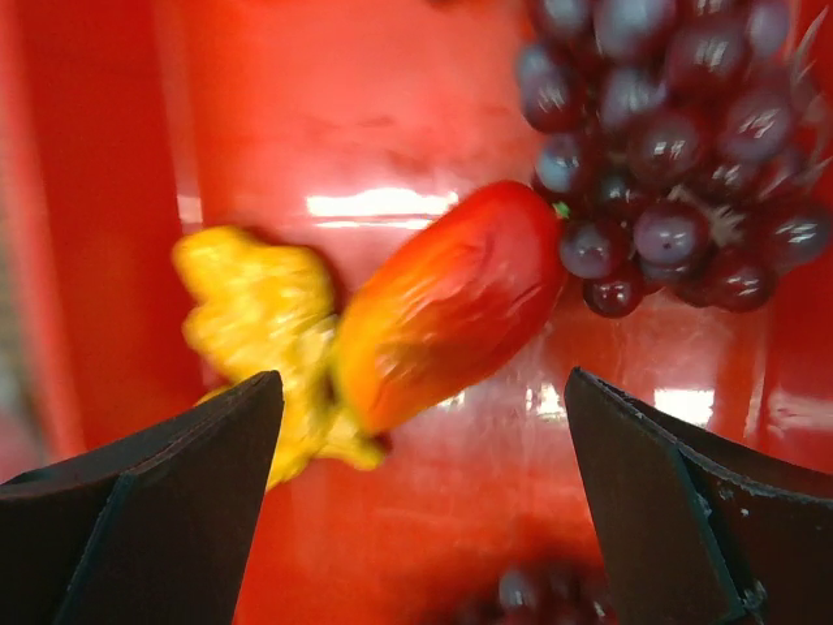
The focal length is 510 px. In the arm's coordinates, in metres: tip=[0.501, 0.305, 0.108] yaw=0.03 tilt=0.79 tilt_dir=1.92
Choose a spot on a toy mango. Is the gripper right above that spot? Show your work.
Toy mango: pixel (449, 306)
Where the gripper would land: (448, 361)
Offset right in the picture ≈ 0.002 m
Offset up in the picture ≈ 0.019 m
Picture right, in the arm's axes = (cos(yaw), sin(yaw)) = (cos(0.03), sin(0.03)) = (1.000, 0.030)
Picture up, in the arm's axes = (-sin(yaw), cos(yaw)) = (-0.030, 1.000)
Move = offset right × picture right + offset up × picture up = 0.002 × (1.000, 0.030) + 0.019 × (-0.030, 1.000) = (0.001, 0.019) m
Target = tip + move = (0.501, 0.305) + (0.001, 0.019) = (0.502, 0.324) m
Length of the move = √(0.001² + 0.019²) = 0.019 m
Lined up (within 0.02 m)? 0.019 < 0.02, so yes
